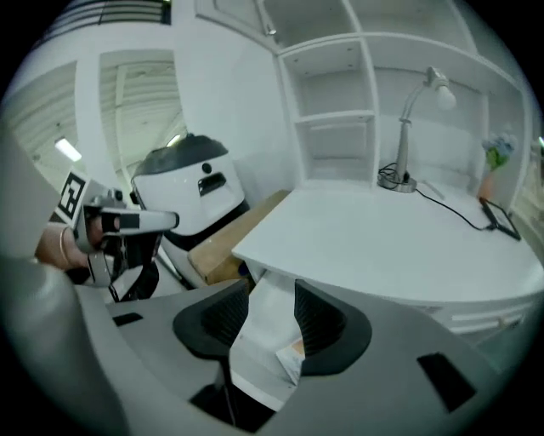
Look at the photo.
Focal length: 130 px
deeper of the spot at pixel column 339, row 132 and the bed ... not in view
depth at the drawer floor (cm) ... 25.4
